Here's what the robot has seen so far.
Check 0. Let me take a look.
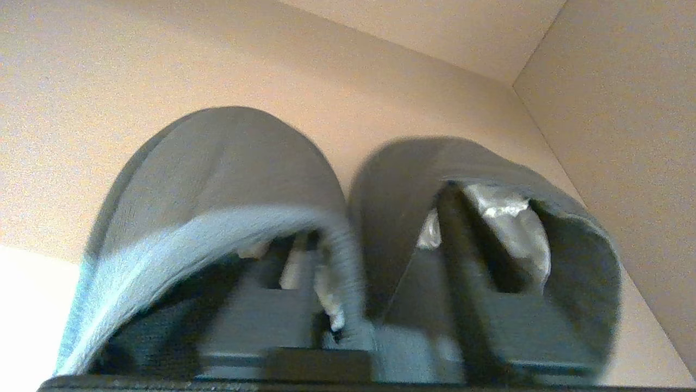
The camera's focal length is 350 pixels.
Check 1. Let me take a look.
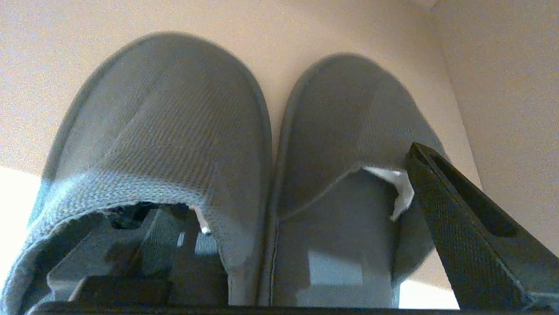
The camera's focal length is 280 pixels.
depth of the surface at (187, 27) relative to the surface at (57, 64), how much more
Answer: ~5.8cm
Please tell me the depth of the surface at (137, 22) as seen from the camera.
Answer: ~21.0cm
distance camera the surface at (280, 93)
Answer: ~23.9cm
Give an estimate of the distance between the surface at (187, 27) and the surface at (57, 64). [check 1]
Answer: ~9.8cm
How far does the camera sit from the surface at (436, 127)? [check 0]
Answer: ~36.3cm
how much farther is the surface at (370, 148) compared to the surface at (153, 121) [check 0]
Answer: ~5.8cm
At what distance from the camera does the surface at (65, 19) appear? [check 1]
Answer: ~18.7cm
